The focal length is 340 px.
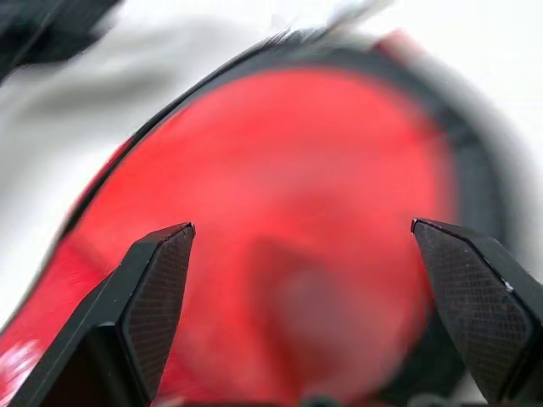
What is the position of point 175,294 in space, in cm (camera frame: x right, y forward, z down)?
(-2.4, 8.6, 2.3)

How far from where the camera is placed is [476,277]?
0.235 feet

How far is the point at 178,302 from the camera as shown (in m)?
0.088

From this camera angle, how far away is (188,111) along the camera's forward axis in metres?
0.172

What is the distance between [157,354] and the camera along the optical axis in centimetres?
7.2

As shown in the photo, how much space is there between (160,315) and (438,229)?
0.239ft

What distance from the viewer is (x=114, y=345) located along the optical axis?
5.9 centimetres

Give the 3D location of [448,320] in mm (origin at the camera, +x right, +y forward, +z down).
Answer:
(45, 83, 30)

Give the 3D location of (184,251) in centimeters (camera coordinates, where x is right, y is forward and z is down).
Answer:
(-2.4, 9.7, 1.4)

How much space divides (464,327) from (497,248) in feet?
0.065

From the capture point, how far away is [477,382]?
0.072 meters

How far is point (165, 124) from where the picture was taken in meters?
0.175

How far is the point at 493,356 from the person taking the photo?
0.067 metres

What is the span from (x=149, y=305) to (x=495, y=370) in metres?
0.071

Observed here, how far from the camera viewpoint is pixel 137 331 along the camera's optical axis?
2.49 inches
